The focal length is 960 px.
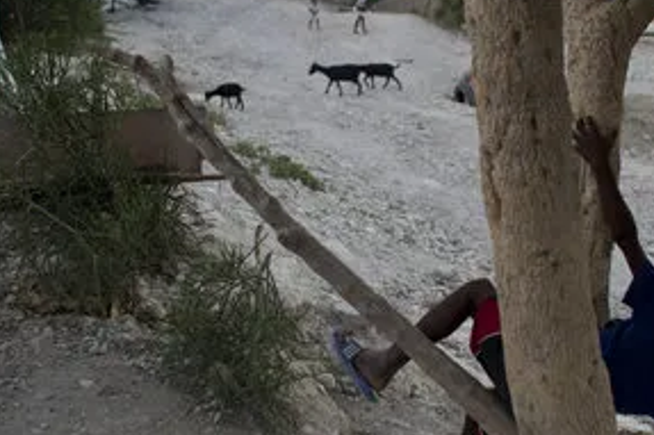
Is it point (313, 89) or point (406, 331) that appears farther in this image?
point (313, 89)

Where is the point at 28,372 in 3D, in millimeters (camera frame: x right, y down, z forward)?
(-1083, 566, 3690)

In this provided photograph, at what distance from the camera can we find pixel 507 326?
246cm

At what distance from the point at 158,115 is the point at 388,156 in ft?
22.3

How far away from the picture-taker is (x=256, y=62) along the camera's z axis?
1642 centimetres

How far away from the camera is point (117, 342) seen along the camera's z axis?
3.93m

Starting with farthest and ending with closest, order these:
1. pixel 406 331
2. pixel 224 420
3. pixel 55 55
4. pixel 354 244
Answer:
pixel 354 244, pixel 55 55, pixel 224 420, pixel 406 331

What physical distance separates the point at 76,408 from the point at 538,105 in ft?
6.81

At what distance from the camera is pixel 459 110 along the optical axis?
45.2 feet

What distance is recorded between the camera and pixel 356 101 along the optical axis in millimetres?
13860

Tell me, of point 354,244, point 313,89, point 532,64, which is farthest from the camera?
point 313,89

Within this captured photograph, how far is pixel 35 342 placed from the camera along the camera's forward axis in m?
3.87

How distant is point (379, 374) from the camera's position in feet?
11.6

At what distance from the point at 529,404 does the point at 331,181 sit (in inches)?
260

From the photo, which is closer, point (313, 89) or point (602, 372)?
point (602, 372)

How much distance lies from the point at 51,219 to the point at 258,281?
0.98 meters

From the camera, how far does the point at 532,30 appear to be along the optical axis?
2.17m

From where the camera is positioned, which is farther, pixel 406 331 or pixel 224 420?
pixel 224 420

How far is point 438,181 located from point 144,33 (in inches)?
381

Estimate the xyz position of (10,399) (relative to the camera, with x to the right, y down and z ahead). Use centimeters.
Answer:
(-110, 64, 353)

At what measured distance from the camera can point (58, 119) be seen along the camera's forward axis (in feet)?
13.6

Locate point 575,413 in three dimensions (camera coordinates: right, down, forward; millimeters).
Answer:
(643, 507, 2450)

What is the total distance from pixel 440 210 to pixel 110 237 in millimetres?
5255
